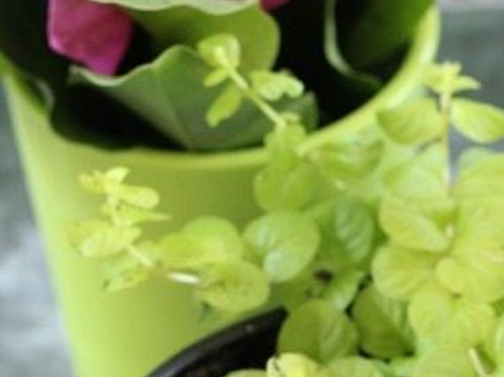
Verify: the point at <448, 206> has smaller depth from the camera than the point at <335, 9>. yes
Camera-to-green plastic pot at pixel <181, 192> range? about 827 millimetres
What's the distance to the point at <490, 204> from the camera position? about 725 millimetres
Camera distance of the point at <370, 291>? about 743 millimetres
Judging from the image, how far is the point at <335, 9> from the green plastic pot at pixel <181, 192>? about 94 millimetres
